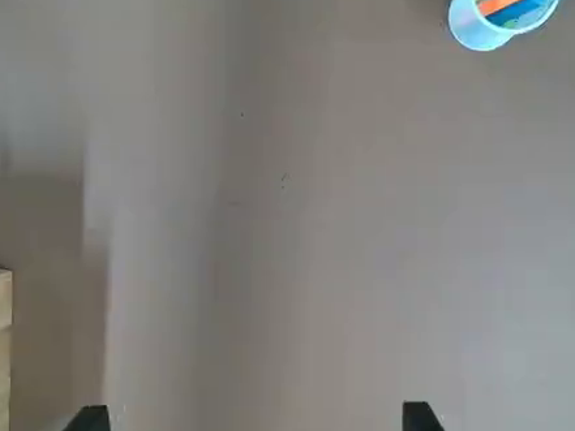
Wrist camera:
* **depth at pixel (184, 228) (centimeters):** 65.1
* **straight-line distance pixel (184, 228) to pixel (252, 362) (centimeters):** 19.8
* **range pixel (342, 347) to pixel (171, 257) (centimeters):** 25.1
